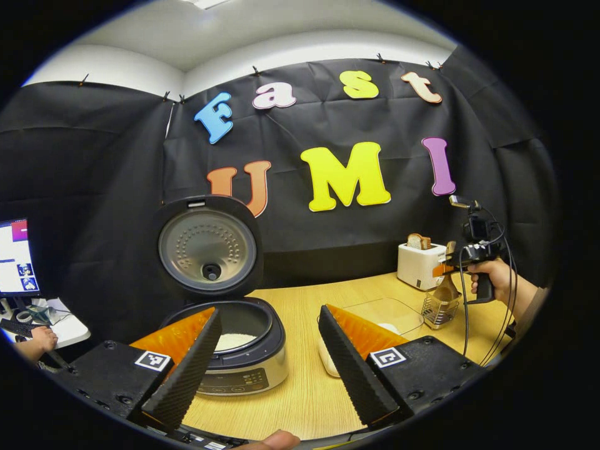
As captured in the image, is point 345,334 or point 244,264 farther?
point 244,264

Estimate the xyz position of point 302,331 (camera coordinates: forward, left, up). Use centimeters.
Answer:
(44.6, -1.7, -31.2)

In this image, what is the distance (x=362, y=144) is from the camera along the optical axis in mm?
719

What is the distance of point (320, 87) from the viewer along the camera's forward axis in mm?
729

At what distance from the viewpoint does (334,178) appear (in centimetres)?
76.0

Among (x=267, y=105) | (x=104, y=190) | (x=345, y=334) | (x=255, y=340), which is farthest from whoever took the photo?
(x=267, y=105)

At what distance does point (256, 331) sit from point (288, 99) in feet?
3.358

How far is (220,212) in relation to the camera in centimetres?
32.0

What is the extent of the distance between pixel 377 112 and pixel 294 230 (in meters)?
0.701

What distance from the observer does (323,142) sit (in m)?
0.754

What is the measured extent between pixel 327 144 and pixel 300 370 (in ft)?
2.763

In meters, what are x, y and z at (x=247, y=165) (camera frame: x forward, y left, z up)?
(0.830, 0.231, 0.306)

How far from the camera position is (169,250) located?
12.29 inches

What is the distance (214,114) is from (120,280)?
107.0 cm

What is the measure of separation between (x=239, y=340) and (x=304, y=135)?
2.752 feet

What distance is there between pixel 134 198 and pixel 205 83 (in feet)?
3.134

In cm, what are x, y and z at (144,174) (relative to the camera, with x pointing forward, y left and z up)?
(73.6, 76.9, 29.6)

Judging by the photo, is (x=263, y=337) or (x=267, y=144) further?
(x=267, y=144)

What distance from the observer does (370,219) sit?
75.1cm

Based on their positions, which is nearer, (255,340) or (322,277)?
(255,340)

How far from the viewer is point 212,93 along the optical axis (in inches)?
33.01

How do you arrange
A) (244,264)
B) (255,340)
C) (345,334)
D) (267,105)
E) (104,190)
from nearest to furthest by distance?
(345,334) < (255,340) < (244,264) < (104,190) < (267,105)

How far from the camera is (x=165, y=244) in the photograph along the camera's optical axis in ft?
0.992
